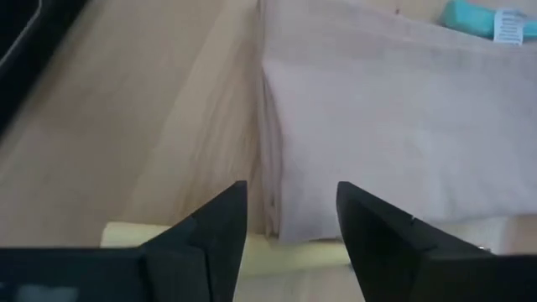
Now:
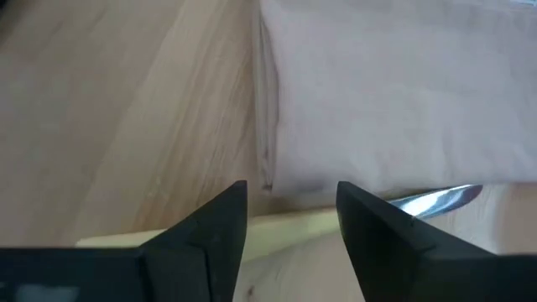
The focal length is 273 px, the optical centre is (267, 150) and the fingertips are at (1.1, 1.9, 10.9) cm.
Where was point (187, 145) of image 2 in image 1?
[200, 193]
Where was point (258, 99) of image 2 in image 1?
[263, 148]
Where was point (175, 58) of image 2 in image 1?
[187, 114]
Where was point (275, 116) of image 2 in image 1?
[279, 163]
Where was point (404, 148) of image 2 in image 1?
[404, 186]
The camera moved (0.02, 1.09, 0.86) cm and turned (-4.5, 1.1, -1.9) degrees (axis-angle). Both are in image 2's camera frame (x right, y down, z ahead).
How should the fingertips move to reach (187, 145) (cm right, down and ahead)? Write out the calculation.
In image 1: (200, 193)
Lens distortion: small
Without the rotation = (200, 193) rotated by (4.5, -1.1, 1.9) degrees = (194, 169)
Disparity in y = 169 − 145 = 24 px
Pixels from centre = 169 − 150 = 19 px
Depth = (focal length × move down − pixels from centre × move ahead) ÷ disparity = (273 × 1.09 − 19 × 0.86) ÷ 24 = (297.57 − 16.34) ÷ 24 = 281.23 ÷ 24 = 11.7 cm
Right of the camera = (x − centre x) × depth ÷ focal length = (187 − 267) × 11.7 ÷ 273 = -3.4 cm
Down from the camera = (y − centre y) × depth ÷ focal length = (145 − 150) × 11.7 ÷ 273 = -0.2 cm
Offset = (right, down, depth) − fingertips = (-3.4, -0.2, 11.7) − (1.1, 1.9, 10.9) = (-4.5, -2.1, 0.8) cm
Is that point where the fingertips would close? no
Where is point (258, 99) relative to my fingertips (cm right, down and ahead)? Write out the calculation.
In image 1: (263, 148)
Lens distortion: small
Without the rotation = (263, 148) rotated by (4.5, -1.1, 1.9) degrees = (258, 126)
Disparity in y = 126 − 99 = 27 px
Pixels from centre = 126 − 150 = -24 px
Depth = (focal length × move down − pixels from centre × move ahead) ÷ disparity = (273 × 1.09 − (-24) × 0.86) ÷ 27 = (297.57 − (-20.64)) ÷ 27 = 318.21 ÷ 27 = 11.8 cm
Right of the camera = (x − centre x) × depth ÷ focal length = (258 − 267) × 11.8 ÷ 273 = -0.4 cm
Down from the camera = (y − centre y) × depth ÷ focal length = (99 − 150) × 11.8 ÷ 273 = -2.2 cm
Offset = (right, down, depth) − fingertips = (-0.4, -2.2, 11.8) − (1.1, 1.9, 10.9) = (-1.5, -4.1, 0.9) cm
Is that point where the fingertips would close? no
